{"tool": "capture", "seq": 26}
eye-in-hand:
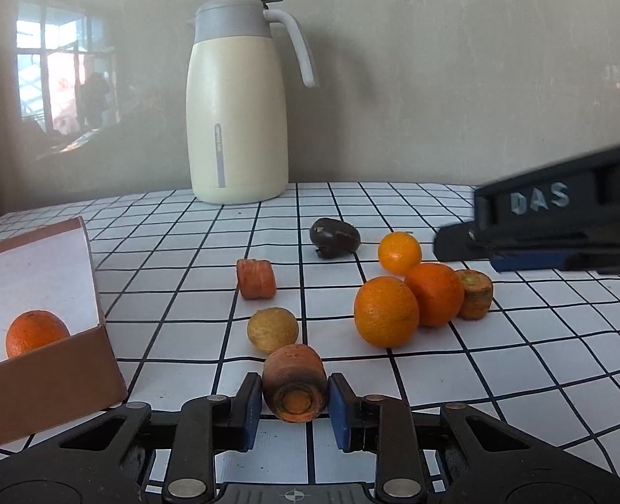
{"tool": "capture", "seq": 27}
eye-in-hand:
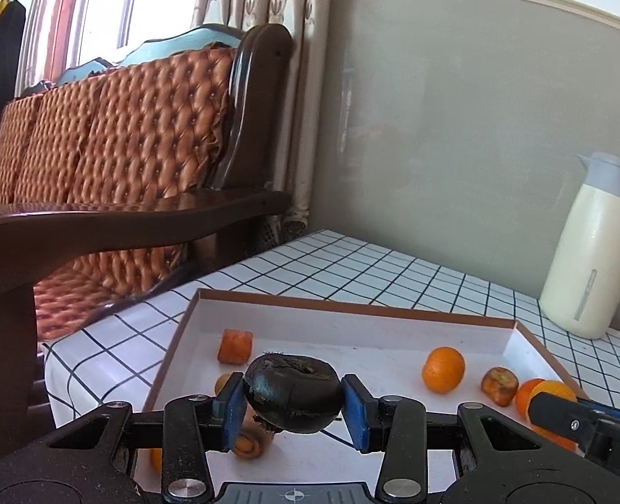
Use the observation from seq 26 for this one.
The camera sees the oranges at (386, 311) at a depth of 19 cm.
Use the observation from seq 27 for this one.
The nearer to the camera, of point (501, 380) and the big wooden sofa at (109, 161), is point (501, 380).
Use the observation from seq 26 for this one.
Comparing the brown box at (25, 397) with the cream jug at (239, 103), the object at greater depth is the cream jug.
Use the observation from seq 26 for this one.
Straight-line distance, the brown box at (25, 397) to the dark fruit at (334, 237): 24 cm.
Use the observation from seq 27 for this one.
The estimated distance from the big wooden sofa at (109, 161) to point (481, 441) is 87 cm.
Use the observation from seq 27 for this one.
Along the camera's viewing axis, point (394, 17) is 61 cm out.
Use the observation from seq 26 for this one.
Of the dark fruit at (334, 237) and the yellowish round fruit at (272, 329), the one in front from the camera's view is the yellowish round fruit.
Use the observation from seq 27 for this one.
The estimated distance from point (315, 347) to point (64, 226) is 28 cm.
